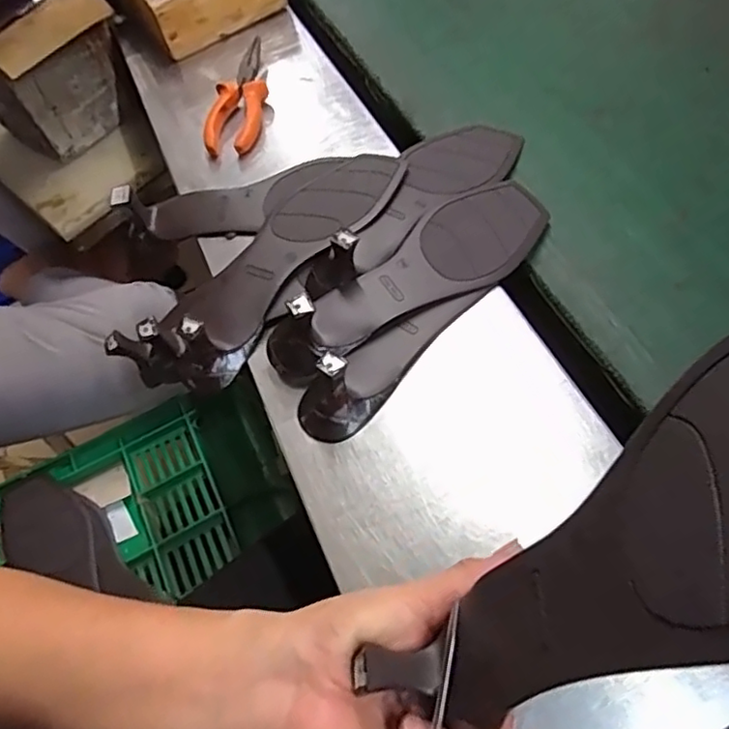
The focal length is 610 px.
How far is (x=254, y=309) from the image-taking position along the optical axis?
0.47 metres

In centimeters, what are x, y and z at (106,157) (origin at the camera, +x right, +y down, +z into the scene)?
(-33.0, -26.5, 78.7)

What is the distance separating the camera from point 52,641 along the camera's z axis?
274 millimetres

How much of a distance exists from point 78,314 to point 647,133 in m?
0.60

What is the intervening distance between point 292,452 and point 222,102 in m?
0.37

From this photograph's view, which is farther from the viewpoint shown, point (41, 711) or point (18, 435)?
point (18, 435)

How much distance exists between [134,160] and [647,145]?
600mm

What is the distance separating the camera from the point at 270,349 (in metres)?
0.45

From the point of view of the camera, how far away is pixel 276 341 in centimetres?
45.0

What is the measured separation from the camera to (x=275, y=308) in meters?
0.47

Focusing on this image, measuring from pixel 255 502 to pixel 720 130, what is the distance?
580 mm

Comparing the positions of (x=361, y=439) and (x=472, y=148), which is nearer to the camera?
(x=361, y=439)

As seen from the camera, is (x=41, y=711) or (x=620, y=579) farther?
(x=41, y=711)

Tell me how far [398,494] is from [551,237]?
0.26m

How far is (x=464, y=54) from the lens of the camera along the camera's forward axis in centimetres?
65.2

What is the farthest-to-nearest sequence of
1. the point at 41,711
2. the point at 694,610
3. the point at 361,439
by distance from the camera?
the point at 361,439, the point at 41,711, the point at 694,610

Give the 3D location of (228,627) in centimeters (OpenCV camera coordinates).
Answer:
(-5.9, 11.4, 26.5)

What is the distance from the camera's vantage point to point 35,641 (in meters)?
0.27

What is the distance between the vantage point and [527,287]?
1.586 ft

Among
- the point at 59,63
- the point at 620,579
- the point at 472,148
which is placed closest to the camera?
the point at 620,579

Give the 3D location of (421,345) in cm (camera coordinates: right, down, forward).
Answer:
(4.1, -1.4, 44.4)

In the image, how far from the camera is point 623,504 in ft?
0.63

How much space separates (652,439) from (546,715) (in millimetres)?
199
